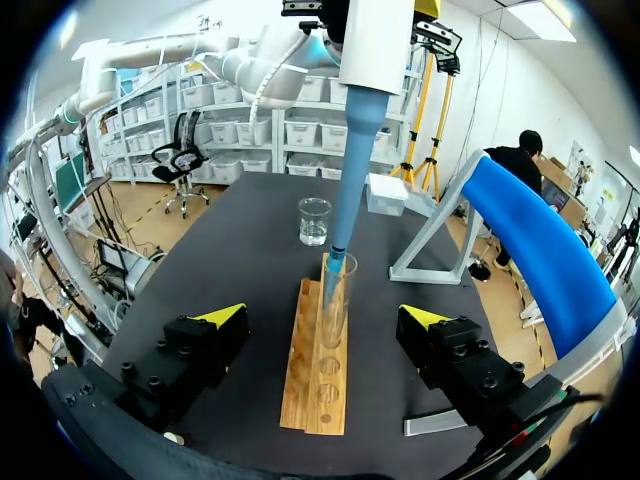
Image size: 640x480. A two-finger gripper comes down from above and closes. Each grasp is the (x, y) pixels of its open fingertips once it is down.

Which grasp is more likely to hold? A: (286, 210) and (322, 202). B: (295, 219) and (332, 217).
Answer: B

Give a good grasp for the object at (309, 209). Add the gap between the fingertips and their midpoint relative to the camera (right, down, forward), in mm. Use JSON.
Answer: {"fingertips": [[293, 216], [334, 219]], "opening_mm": 85, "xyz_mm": [-21, -32, 433]}

